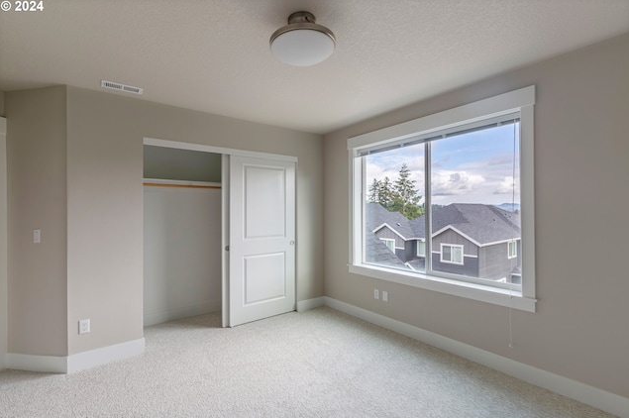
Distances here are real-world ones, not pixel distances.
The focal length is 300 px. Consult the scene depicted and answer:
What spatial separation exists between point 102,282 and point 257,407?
1.87 meters

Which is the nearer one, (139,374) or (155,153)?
(139,374)

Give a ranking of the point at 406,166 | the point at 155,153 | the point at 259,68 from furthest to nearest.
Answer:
the point at 155,153
the point at 406,166
the point at 259,68

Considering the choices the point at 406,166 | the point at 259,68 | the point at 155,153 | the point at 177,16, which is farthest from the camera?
the point at 155,153

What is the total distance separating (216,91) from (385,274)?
2.66 meters

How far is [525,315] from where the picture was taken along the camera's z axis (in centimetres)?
243

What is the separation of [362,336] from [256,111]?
9.11 feet

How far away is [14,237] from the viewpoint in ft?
8.88

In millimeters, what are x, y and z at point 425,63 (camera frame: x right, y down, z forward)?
(857, -1121, 2350)

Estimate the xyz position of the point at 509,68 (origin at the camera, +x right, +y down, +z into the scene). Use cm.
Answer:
(158, -113, 245)

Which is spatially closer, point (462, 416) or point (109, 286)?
point (462, 416)

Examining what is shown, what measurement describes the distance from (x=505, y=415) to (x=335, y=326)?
192 cm

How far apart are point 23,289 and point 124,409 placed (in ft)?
5.07

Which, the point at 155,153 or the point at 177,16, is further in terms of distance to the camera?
the point at 155,153

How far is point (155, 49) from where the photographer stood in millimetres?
2104

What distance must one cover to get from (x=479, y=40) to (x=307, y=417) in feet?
9.06

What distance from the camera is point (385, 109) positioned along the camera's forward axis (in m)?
3.42

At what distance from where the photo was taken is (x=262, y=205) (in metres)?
4.00

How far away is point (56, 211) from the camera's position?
269cm

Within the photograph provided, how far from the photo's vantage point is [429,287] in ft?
10.2

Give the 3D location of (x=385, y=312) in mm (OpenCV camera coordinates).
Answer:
(840, 1220, 3582)

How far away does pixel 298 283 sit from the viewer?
14.0 ft

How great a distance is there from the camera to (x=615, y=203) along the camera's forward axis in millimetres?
2022
